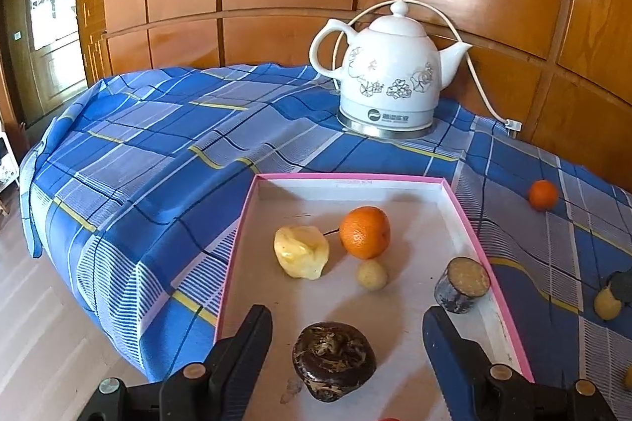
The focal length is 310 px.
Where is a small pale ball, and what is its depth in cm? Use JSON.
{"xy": [372, 274], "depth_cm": 21.4}
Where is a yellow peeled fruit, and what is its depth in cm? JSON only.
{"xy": [301, 252], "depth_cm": 21.3}
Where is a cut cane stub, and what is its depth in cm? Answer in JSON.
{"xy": [462, 284], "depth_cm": 20.2}
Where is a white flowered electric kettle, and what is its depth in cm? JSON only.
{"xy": [388, 81], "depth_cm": 36.3}
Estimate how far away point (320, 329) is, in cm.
17.7
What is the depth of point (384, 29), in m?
0.348
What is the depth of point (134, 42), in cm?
75.7
